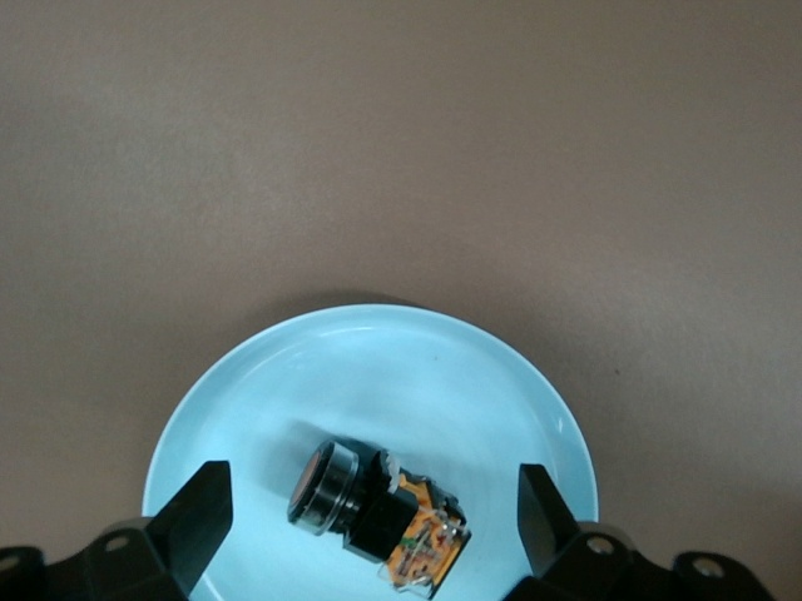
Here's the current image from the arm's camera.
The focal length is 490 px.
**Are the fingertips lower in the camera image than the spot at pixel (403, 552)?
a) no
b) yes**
a) no

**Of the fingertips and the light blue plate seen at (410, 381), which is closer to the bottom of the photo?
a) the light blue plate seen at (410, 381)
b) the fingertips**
b) the fingertips

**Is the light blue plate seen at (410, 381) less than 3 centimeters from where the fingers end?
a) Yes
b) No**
b) No

